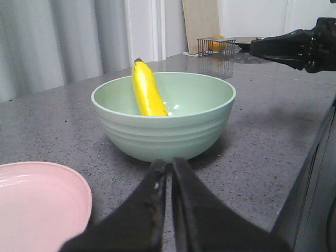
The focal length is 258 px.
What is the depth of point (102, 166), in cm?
35.4
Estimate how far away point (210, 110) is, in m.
0.288
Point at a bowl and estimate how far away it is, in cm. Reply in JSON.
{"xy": [165, 123], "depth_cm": 27.8}
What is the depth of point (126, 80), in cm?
42.2
